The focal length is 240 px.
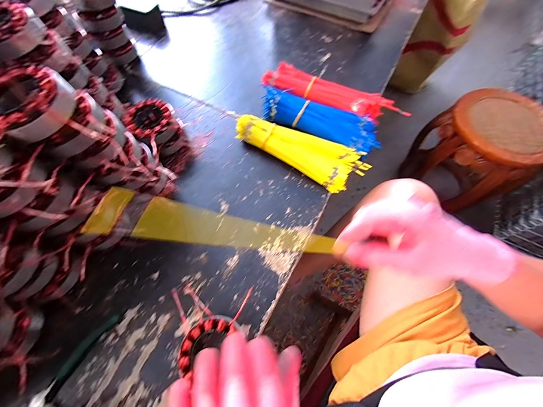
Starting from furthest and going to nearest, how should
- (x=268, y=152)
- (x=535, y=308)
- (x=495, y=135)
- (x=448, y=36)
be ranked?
1. (x=448, y=36)
2. (x=495, y=135)
3. (x=268, y=152)
4. (x=535, y=308)

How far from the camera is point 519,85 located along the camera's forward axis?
1.08 m

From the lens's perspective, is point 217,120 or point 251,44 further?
point 251,44

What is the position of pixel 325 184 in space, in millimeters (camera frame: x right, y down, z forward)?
(102, -37, 447)

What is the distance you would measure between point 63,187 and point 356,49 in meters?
0.70

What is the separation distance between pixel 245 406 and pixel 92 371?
12.48 inches

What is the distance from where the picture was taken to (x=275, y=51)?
643 millimetres

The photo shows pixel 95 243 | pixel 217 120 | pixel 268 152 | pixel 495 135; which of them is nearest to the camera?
pixel 95 243

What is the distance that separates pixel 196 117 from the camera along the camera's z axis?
525 millimetres

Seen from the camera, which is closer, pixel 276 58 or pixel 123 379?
pixel 123 379

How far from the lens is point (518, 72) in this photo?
1.15 meters

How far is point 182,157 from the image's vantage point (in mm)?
490

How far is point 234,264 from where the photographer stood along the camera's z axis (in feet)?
1.30

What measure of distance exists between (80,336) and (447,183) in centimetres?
146.9

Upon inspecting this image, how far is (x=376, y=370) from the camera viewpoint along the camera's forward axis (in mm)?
357

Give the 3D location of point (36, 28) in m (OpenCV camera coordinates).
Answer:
(-0.331, -0.246, 0.332)

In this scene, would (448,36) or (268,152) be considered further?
(448,36)

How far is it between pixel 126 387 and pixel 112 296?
13.0cm

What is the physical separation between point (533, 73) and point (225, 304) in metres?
1.55

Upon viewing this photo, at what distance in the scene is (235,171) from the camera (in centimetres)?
47.2

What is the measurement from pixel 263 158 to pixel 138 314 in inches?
13.60

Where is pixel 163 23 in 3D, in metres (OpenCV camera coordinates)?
(-0.310, -0.517, 0.678)

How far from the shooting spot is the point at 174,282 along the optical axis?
389 mm
